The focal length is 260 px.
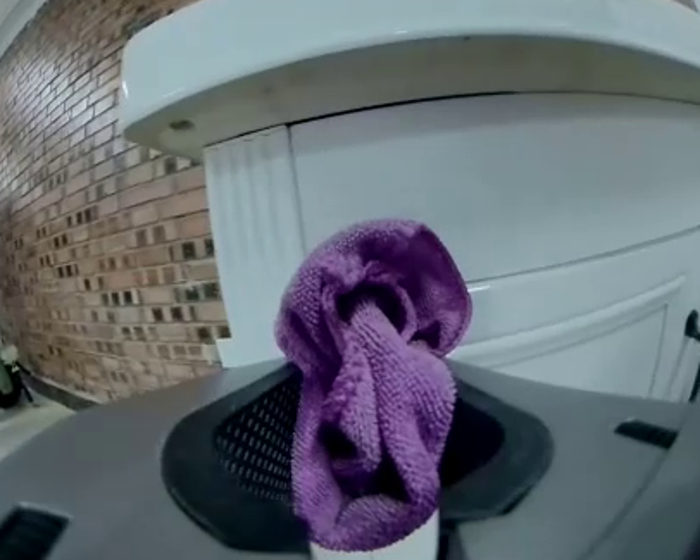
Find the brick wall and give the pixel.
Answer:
[92,212]

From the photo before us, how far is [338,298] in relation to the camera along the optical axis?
90mm

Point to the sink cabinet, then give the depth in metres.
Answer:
[559,193], 0.105 metres

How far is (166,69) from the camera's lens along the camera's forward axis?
0.066 m

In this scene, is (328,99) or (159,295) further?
(159,295)

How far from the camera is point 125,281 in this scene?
0.689 metres

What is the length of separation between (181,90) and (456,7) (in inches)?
3.91

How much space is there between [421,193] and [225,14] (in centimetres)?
11.1

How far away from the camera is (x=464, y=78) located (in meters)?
0.082

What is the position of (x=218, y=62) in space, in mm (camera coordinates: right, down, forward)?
(-46, -71, 64)

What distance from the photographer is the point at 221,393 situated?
0.241 feet

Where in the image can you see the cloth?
[368, 385]

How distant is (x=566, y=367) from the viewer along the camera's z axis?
5.14 inches

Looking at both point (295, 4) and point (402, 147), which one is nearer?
point (295, 4)

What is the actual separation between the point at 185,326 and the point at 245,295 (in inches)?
27.78

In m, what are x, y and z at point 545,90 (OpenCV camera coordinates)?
(0.100, -0.091, 0.090)

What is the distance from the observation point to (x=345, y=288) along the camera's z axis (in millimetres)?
91

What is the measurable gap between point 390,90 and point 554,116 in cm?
8.8

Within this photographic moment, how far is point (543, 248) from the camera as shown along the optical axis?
113 millimetres

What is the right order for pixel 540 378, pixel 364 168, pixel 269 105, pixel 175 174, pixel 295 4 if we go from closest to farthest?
pixel 295 4
pixel 269 105
pixel 364 168
pixel 540 378
pixel 175 174
